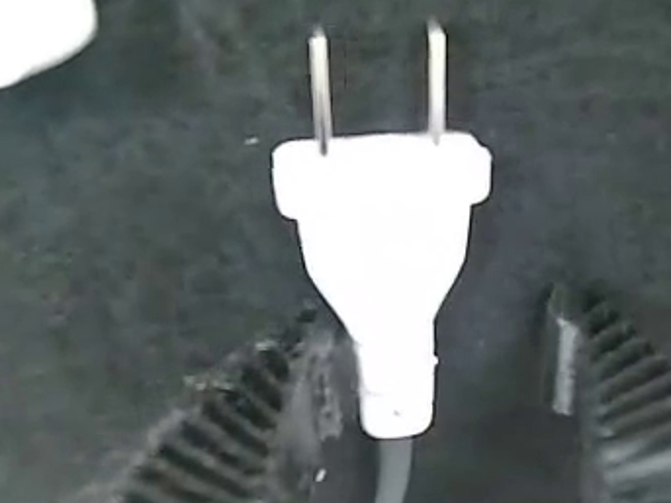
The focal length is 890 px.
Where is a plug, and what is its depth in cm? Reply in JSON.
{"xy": [386, 218], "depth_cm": 10.0}
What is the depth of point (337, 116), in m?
0.105
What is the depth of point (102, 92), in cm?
10.2
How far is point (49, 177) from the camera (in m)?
0.107
